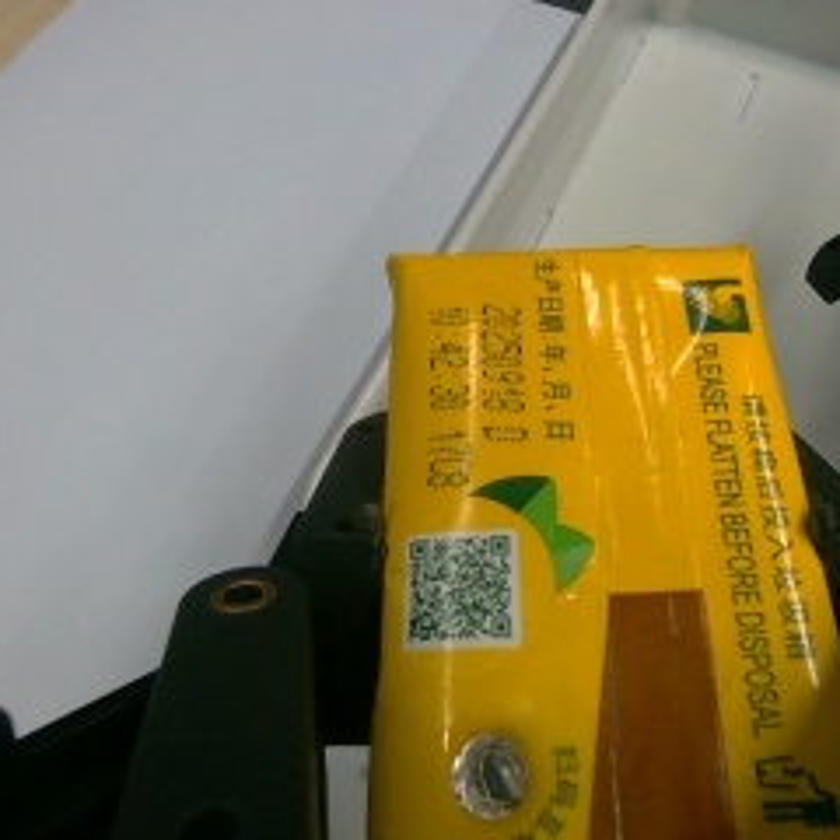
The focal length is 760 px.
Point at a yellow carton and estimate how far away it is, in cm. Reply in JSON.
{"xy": [617, 705], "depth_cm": 7.1}
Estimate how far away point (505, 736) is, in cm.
7.0
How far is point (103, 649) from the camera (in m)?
0.232
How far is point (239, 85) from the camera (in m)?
0.340
